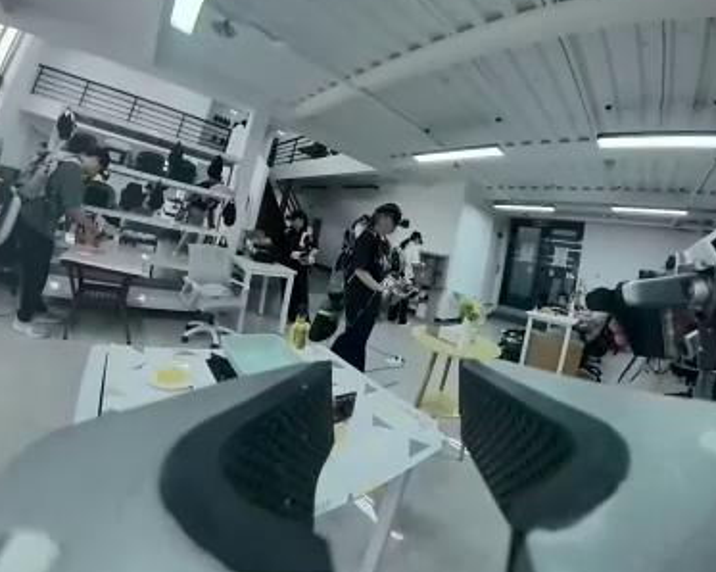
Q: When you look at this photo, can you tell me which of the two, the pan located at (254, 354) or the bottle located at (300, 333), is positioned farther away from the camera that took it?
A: the bottle
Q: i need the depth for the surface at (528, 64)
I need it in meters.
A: 1.606m
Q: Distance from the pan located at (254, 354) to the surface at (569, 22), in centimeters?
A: 222.9cm
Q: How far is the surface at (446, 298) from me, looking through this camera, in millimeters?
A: 5065mm
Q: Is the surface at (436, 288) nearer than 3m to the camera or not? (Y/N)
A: N
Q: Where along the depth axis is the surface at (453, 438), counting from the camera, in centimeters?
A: 200.5cm
